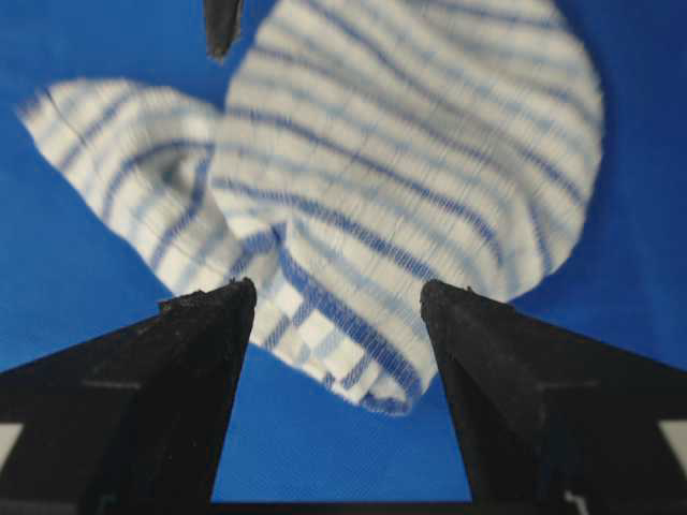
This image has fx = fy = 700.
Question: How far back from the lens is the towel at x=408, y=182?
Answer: 0.266 m

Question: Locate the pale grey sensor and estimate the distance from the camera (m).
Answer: no pale grey sensor in view

